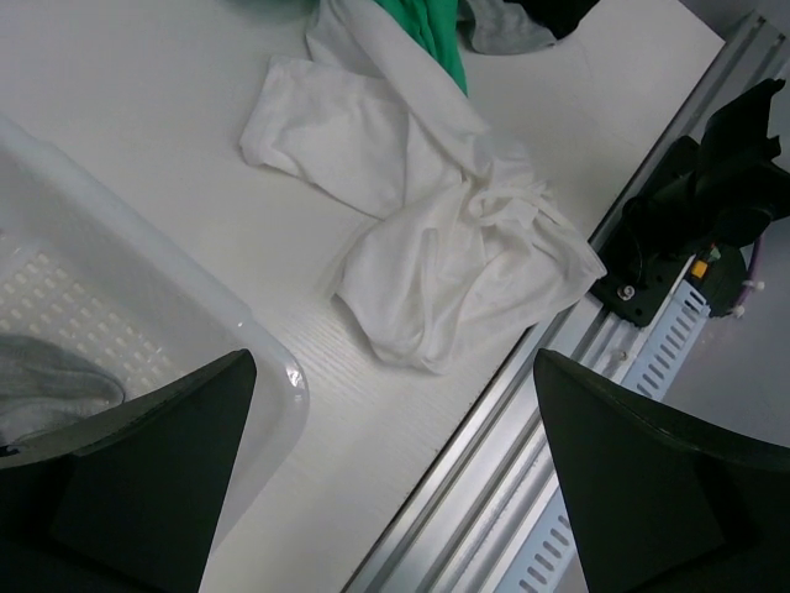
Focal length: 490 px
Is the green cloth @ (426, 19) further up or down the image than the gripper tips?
Up
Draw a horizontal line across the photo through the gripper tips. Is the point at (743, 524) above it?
No
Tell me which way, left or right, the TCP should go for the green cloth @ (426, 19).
Right
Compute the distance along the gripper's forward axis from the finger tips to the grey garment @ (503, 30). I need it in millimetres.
~408 millimetres
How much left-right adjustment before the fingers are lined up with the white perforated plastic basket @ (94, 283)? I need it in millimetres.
208 millimetres left
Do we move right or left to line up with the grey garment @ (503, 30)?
Right
